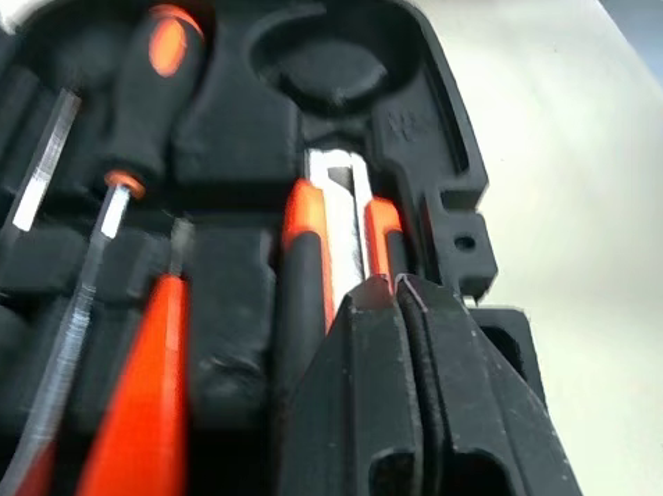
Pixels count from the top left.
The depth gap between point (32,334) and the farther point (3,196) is 30 millimetres.
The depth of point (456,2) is 251 millimetres.
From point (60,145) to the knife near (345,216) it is 91 millimetres.
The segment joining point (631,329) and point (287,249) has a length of 96 millimetres.
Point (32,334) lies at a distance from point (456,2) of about 222 millimetres.
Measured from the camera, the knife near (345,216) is 132 millimetres away.
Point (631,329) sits 144 millimetres from the camera.
